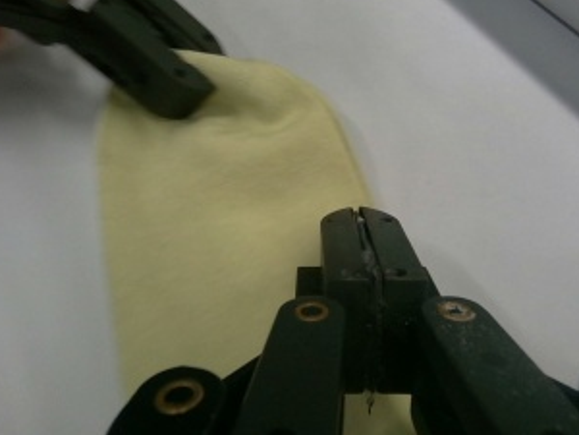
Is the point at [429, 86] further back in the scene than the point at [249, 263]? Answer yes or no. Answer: Yes.
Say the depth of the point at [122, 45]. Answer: About 5.0 inches.
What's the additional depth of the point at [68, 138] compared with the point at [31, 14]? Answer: About 1.5 inches.
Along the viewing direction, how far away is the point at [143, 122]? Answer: About 5.8 inches.
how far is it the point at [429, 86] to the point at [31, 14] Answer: About 5.0 inches.
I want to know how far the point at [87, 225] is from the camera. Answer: About 5.5 inches.
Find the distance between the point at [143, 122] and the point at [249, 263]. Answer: About 2.8 inches.
